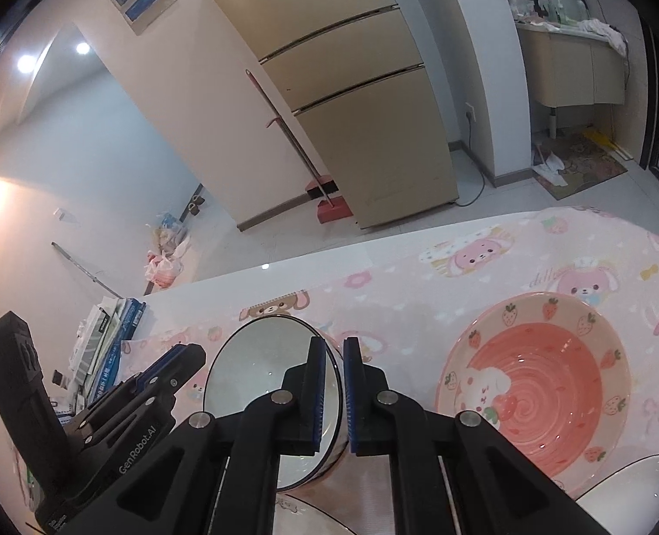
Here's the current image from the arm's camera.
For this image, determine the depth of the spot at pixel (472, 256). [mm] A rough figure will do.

Roughly 223 mm.

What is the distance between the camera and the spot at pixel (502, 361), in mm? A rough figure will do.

Roughly 148 mm.

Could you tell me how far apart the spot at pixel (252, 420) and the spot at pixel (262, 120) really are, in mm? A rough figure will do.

Roughly 1545 mm.

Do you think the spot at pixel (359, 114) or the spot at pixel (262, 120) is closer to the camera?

The spot at pixel (359, 114).

